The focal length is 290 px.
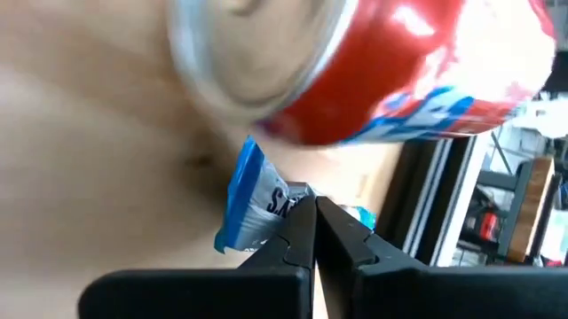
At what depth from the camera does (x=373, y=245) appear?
6.7 cm

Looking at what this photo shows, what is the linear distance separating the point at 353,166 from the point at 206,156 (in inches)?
2.97

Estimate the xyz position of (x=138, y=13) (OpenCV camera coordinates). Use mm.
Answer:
(-36, -35, 68)

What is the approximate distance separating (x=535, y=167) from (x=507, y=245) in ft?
0.93

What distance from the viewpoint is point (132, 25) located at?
0.07m

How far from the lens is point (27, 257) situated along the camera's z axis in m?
0.06

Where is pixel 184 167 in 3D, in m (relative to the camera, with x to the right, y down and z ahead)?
(-0.030, 0.002, 0.083)

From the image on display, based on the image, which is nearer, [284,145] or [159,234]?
[159,234]

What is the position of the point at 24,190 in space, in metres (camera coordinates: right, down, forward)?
(-0.057, 0.006, 0.061)

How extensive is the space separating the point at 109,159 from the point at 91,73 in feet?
0.07

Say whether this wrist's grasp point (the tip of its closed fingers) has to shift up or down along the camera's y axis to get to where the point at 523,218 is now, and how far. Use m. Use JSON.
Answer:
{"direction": "down", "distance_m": 0.174}

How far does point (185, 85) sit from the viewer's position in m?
0.08

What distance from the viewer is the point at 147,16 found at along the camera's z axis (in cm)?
7.0

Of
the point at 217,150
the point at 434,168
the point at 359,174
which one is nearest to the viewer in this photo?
the point at 217,150

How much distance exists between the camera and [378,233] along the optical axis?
165 mm

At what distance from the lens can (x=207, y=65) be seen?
77 mm

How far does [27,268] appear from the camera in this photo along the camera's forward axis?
0.06m

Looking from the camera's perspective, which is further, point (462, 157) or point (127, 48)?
point (462, 157)

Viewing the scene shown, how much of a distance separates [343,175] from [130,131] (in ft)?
0.30

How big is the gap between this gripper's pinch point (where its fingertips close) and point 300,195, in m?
0.008

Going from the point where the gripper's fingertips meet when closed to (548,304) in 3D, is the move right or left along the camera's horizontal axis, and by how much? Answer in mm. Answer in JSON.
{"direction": "right", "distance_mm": 21}

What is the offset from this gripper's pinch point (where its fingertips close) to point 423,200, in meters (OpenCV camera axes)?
(0.073, 0.007, 0.069)

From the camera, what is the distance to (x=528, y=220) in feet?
3.03

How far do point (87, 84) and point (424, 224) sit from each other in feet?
0.62

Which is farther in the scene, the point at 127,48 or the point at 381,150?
the point at 381,150

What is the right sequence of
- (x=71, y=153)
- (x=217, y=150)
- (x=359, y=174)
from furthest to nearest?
(x=359, y=174), (x=217, y=150), (x=71, y=153)

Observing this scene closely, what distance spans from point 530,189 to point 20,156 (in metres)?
1.25
